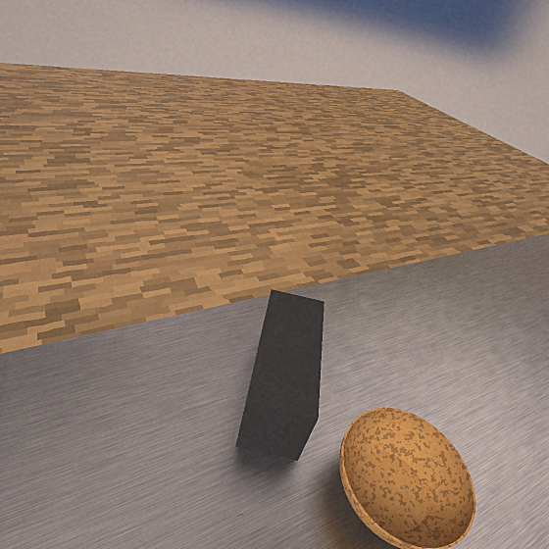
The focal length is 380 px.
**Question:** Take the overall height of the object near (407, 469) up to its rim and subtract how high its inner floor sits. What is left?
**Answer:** roughly 36 mm

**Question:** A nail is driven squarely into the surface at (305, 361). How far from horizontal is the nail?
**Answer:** roughly 90 deg

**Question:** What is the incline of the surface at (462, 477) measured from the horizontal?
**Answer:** roughly 79 deg

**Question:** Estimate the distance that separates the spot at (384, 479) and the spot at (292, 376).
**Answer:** roughly 118 mm

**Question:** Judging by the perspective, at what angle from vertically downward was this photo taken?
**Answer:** roughly 51 deg

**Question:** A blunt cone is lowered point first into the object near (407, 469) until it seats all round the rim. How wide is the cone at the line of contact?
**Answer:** roughly 99 mm

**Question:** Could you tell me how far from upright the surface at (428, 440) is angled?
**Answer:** roughly 20 deg

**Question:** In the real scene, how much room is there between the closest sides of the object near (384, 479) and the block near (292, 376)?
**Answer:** roughly 26 mm

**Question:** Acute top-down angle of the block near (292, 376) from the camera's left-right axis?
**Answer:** roughly 82 deg

